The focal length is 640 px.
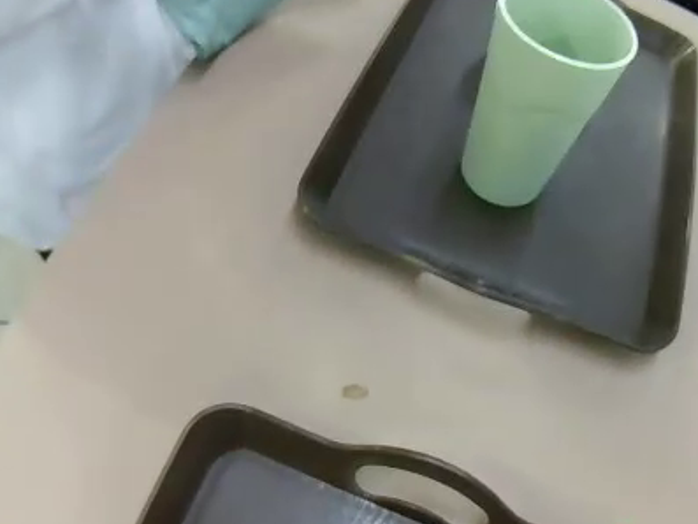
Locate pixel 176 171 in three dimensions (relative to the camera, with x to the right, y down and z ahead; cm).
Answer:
(-13.1, -7.0, 47.3)

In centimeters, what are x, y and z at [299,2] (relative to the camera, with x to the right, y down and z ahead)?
(-4.9, -25.0, 58.2)

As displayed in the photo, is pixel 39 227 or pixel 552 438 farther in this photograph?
pixel 39 227

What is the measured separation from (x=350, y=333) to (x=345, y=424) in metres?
0.06

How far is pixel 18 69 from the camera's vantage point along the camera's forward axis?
17.88 inches

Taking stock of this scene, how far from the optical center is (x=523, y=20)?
392 millimetres

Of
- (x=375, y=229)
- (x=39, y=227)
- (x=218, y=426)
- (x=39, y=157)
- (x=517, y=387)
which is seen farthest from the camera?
(x=39, y=227)

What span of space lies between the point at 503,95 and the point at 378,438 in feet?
0.75

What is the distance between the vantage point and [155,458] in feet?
1.21

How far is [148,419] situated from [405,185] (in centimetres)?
24.8

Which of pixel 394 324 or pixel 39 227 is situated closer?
pixel 394 324

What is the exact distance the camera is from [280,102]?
1.685ft

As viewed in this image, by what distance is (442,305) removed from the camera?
0.43 metres

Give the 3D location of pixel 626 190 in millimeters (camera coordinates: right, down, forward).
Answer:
(229, -64, 497)

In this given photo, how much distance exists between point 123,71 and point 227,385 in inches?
12.11

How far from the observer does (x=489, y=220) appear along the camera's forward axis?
18.39 inches

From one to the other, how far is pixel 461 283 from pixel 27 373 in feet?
0.96

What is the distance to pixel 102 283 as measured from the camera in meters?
0.42

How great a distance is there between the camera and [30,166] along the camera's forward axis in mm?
526

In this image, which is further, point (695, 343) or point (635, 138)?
point (635, 138)

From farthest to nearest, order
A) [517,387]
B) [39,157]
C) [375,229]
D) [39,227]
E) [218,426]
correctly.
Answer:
[39,227] → [39,157] → [375,229] → [517,387] → [218,426]

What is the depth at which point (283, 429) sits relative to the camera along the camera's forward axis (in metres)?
0.36

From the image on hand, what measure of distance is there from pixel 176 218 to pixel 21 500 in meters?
0.22
